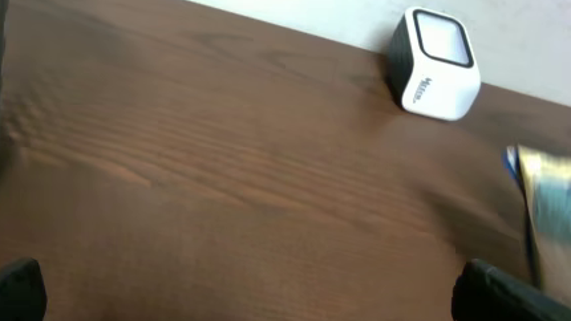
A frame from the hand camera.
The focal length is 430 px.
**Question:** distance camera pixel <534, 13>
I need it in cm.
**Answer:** 58.8 cm, roughly.

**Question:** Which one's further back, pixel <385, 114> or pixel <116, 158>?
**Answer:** Pixel <385, 114> is farther.

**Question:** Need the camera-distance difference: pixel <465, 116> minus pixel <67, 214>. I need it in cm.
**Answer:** I'd say 29.2 cm.

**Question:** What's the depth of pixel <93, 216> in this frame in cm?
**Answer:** The camera is 26.6 cm from pixel <93, 216>.

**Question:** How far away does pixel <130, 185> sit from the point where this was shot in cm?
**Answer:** 29.6 cm or so.

